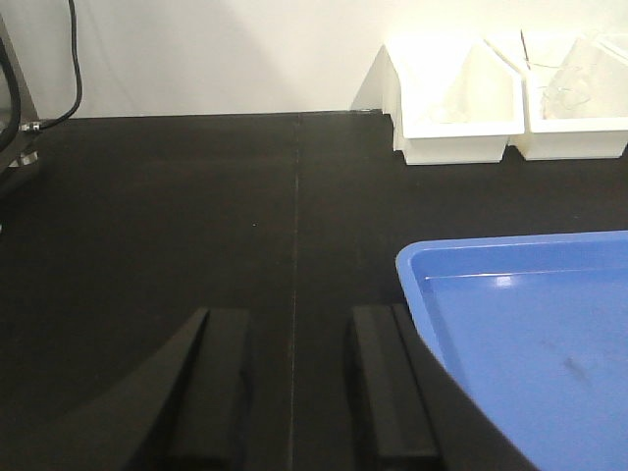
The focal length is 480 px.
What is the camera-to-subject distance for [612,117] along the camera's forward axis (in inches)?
25.77

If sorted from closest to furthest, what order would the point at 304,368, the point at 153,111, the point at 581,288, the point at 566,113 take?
the point at 304,368 < the point at 581,288 < the point at 566,113 < the point at 153,111

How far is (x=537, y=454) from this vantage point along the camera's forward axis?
13.11 inches

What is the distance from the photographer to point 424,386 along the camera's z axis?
83mm

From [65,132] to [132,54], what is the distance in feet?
0.561

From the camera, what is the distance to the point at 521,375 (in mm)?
383

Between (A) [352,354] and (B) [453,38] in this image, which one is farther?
(B) [453,38]

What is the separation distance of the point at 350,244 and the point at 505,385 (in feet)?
0.701

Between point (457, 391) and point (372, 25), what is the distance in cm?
75.5

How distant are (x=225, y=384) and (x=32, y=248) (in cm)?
54.3

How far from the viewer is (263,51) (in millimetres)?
776

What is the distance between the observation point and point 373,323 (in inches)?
4.07

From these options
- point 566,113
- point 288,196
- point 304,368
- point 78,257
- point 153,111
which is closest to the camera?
point 304,368

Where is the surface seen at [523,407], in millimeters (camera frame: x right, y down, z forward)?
(164, 143, 361)

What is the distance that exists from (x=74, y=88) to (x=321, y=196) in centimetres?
47.7

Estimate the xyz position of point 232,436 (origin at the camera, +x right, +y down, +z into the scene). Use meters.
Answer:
(-0.011, 0.034, 0.076)

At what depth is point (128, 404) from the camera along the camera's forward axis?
77 millimetres

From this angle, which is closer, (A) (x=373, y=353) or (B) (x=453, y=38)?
(A) (x=373, y=353)

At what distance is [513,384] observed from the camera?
1.240ft

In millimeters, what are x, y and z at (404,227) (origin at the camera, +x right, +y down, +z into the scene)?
(118, 14, 556)

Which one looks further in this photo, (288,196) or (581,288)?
(288,196)

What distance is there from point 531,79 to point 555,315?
1.078 feet

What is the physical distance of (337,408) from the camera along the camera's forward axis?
0.374 meters
